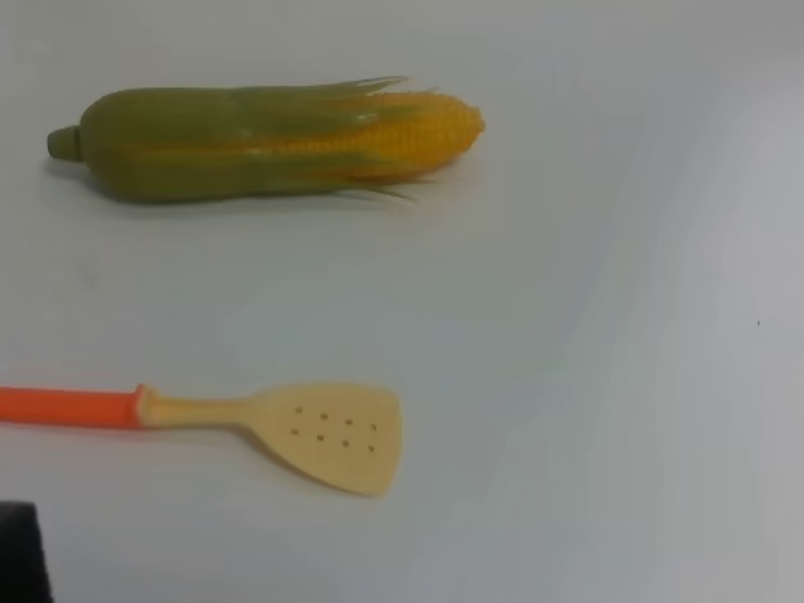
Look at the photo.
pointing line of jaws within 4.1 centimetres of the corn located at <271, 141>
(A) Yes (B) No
(B)
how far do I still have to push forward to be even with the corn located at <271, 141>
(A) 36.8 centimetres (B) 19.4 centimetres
(A)
